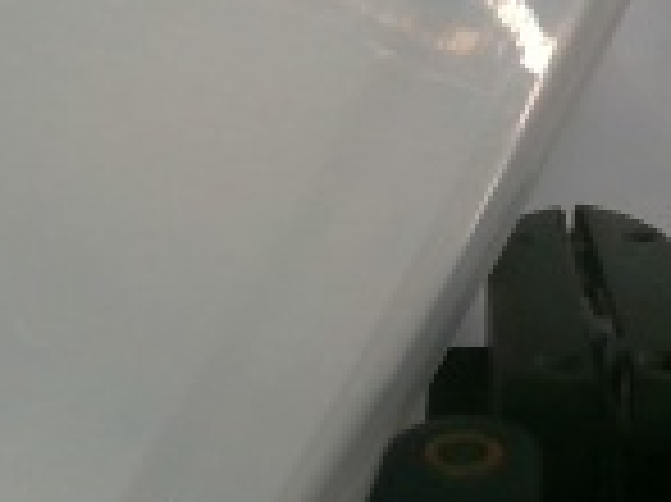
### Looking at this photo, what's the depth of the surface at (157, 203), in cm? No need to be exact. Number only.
15

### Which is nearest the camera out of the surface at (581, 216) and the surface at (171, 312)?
surface at (581, 216)

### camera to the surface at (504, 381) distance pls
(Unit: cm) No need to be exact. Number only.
8

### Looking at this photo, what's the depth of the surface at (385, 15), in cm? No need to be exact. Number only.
15

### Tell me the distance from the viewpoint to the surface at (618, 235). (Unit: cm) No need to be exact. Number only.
11

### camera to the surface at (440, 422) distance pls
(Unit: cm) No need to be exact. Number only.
8

